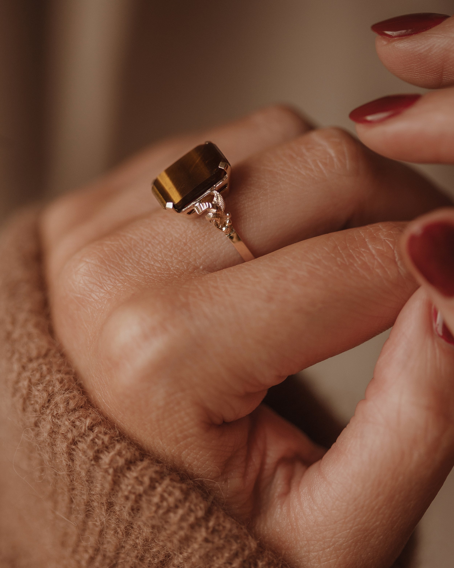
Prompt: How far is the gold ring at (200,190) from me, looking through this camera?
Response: From where the picture was taken, the gold ring at (200,190) is about 3.6 inches away.

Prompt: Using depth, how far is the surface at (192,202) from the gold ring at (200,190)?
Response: The vector from the surface at (192,202) to the gold ring at (200,190) has a length of 0.1 inches.

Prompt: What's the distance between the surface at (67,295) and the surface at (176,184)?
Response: The real-world distance between the surface at (67,295) and the surface at (176,184) is approximately 1.1 inches.

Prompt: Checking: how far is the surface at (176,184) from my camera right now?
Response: The range from the camera to the surface at (176,184) is 3.7 inches.

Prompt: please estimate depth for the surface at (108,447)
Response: The range from the camera to the surface at (108,447) is 3.4 inches.

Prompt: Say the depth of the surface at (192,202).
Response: The distance from the camera to the surface at (192,202) is 3.7 inches.

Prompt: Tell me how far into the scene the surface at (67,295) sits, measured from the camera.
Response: In camera coordinates, the surface at (67,295) has a depth of 3.9 inches.

